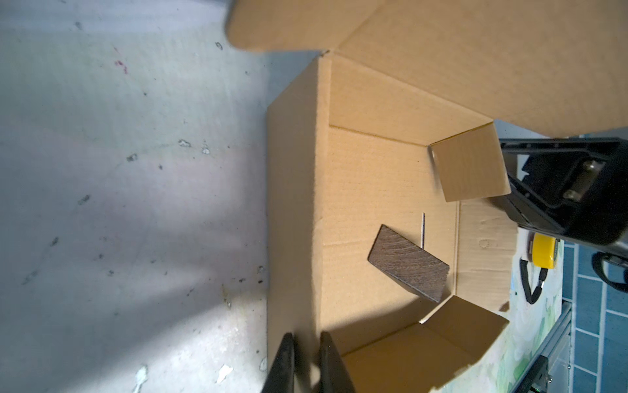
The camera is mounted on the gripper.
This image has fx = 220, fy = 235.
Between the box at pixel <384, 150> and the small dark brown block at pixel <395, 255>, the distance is 2.9 inches.
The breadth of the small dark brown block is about 1.2 inches.
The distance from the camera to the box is 6.2 inches.
